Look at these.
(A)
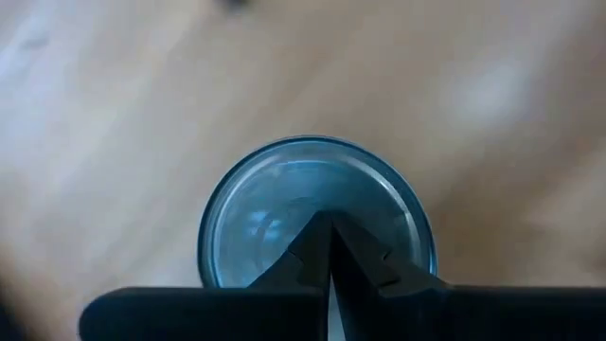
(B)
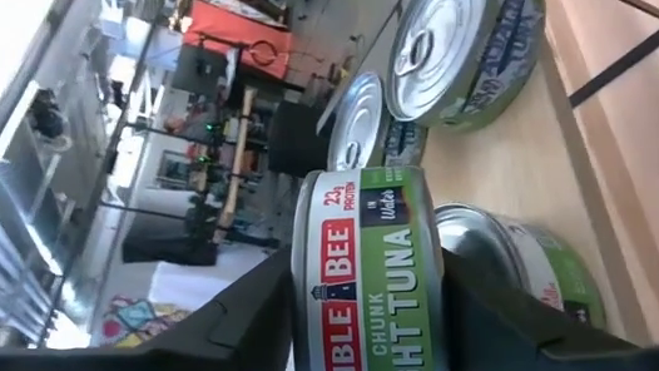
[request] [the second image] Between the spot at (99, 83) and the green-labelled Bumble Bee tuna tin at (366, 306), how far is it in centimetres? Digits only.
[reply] 475.2
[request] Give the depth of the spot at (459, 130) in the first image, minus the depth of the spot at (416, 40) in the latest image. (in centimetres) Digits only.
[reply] -11.0
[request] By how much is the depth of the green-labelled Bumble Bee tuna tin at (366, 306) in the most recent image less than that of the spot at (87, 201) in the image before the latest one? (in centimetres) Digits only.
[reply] 6.1
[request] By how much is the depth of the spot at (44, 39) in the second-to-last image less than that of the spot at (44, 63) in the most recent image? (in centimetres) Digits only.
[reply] 340.0
